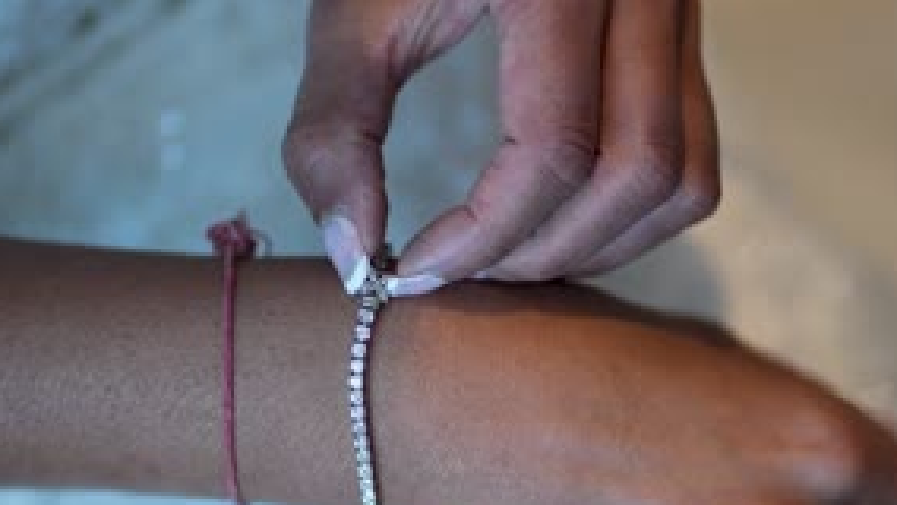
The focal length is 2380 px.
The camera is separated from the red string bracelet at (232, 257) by 51 cm.
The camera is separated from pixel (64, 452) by 51 cm.
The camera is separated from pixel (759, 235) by 57 cm.
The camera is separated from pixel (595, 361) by 50 cm.
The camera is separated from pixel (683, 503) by 49 cm.
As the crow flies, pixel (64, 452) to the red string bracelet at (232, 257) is 6 cm.
